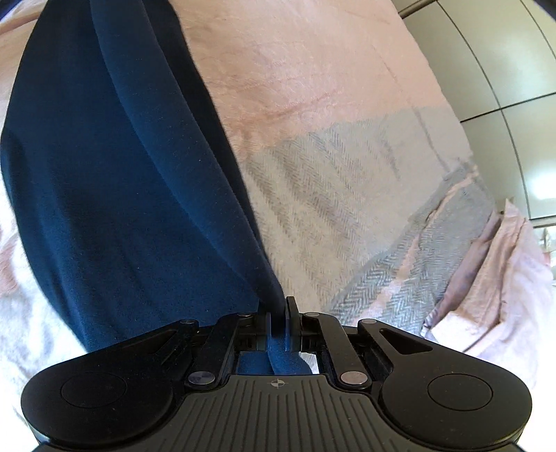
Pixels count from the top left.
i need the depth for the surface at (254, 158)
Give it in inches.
10.3 inches
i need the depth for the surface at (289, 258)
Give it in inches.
10.5 inches
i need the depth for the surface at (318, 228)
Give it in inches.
11.5 inches
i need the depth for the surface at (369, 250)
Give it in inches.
13.1 inches
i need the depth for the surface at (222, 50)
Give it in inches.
10.1 inches
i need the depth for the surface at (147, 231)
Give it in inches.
6.8 inches
